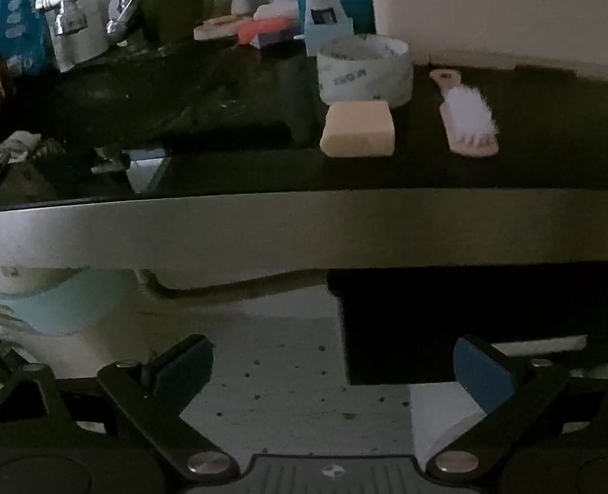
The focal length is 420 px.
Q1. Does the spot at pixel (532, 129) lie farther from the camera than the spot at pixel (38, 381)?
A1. Yep

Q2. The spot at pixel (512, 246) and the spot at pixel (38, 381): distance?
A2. About 11.0 in

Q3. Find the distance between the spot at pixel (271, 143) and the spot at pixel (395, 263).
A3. About 5.0 in

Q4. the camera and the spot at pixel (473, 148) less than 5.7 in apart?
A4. Nope

